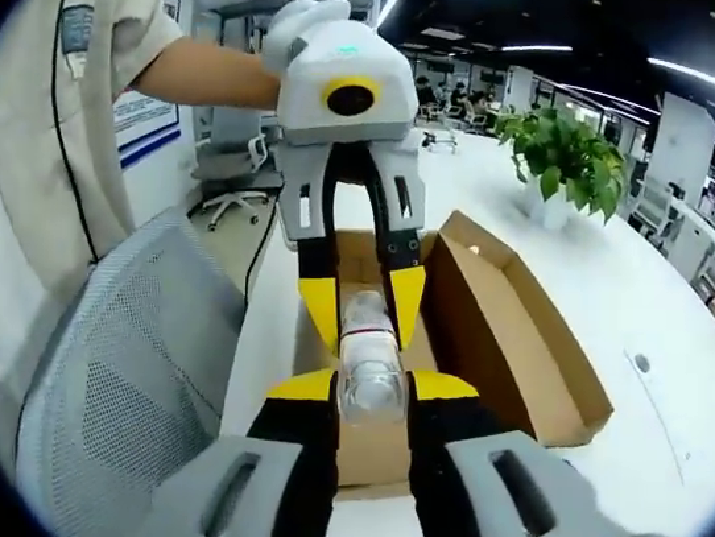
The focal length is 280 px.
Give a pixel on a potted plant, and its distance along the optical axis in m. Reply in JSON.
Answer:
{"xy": [557, 156], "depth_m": 0.452}

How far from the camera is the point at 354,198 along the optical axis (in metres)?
0.642

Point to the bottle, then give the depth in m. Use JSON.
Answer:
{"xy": [370, 359], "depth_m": 0.113}

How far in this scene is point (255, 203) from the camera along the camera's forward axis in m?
2.297

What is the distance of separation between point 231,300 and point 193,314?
0.228 ft

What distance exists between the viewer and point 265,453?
5.5cm

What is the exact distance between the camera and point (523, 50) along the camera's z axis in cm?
370.9

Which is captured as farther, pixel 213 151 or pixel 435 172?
pixel 213 151

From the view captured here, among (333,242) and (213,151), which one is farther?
(213,151)

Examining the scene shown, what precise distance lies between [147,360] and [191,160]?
7.727ft

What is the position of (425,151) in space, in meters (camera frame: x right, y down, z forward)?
(0.280, -0.487, 1.057)

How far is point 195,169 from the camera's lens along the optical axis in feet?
5.974

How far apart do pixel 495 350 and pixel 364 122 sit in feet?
0.695

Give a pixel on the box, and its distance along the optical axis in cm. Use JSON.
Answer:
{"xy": [516, 334], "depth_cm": 26.4}

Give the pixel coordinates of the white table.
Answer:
(664, 334)

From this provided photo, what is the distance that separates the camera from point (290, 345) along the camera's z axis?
0.321 m

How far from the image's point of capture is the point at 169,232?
268mm

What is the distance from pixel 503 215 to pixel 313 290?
2.033 feet

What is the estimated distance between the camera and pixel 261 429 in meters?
0.067

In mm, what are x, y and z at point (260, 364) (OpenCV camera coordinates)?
(-112, 112, 295)

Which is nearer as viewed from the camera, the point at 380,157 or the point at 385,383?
the point at 385,383
